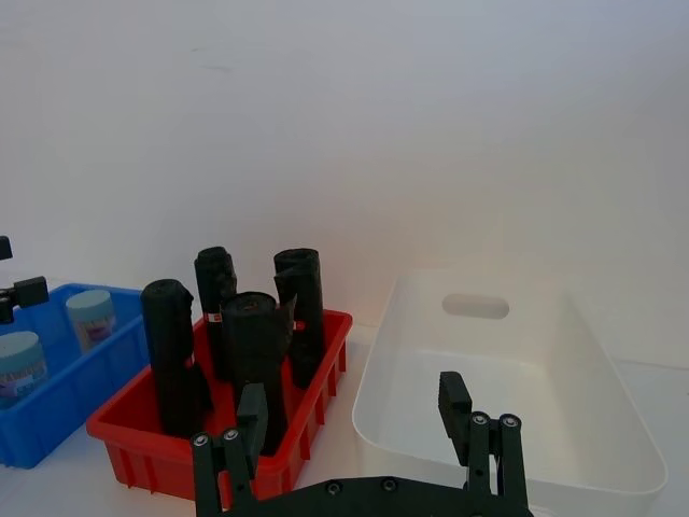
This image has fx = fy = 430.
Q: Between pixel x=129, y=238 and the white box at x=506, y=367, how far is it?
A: The distance separating the white box at x=506, y=367 and pixel x=129, y=238 is roughly 23.4 inches.
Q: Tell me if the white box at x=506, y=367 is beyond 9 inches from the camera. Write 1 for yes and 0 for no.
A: 1
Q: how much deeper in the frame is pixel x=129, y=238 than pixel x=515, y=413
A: The depth offset of pixel x=129, y=238 relative to pixel x=515, y=413 is 9.6 inches.
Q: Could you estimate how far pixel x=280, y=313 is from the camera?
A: The camera is separated from pixel x=280, y=313 by 13.3 inches.
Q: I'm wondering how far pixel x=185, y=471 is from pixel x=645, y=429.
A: The estimated distance from pixel x=185, y=471 to pixel x=645, y=429 is 13.3 inches.
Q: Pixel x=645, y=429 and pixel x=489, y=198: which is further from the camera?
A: Of the two, pixel x=645, y=429 and pixel x=489, y=198, the farther is pixel x=489, y=198.
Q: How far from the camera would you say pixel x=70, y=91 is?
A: The distance from the camera to pixel x=70, y=91 is 24.1 inches.
